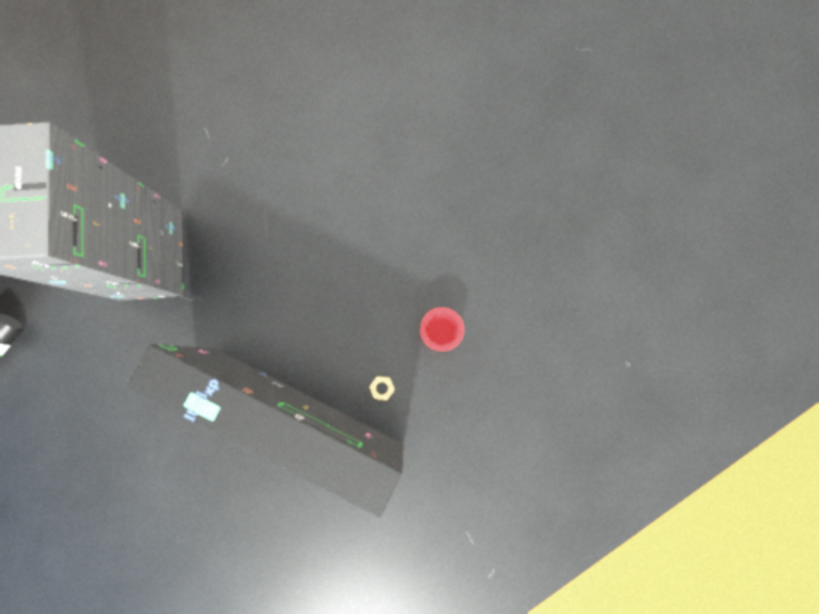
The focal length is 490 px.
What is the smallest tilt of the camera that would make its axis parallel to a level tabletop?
83°

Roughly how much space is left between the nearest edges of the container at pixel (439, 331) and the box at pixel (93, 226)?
189 millimeters

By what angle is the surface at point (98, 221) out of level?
90°

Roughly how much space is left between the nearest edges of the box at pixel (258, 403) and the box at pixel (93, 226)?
49 millimeters

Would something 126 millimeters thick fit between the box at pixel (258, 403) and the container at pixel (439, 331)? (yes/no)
no

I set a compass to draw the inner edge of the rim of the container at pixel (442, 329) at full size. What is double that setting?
24 millimeters

